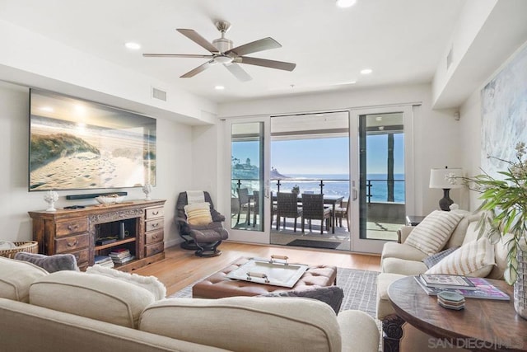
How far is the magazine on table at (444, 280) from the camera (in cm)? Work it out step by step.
Opposite edges: (420, 280), (471, 282)
True size ≈ 27.6 cm
Size in pixels = √((471 - 420)² + (282 - 280)²) = 51 px
Focal length ≈ 300 px
Depth = focal length × true size / size in pixels = 300 × 27.6 / 51 = 162.4 cm
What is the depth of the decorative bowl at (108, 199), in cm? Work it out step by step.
Opposite edges: (95, 199), (124, 196)
True size ≈ 37.6 cm
Size in pixels = √((124 - 95)² + (199 - 196)²) = 29 px
Depth = focal length × true size / size in pixels = 300 × 37.6 / 29 = 389.0 cm
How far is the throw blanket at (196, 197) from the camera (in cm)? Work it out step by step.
Opposite edges: (186, 197), (204, 197)
True size ≈ 32.6 cm
Size in pixels = 204 - 186 = 18 px
Depth = focal length × true size / size in pixels = 300 × 32.6 / 18 = 543.3 cm
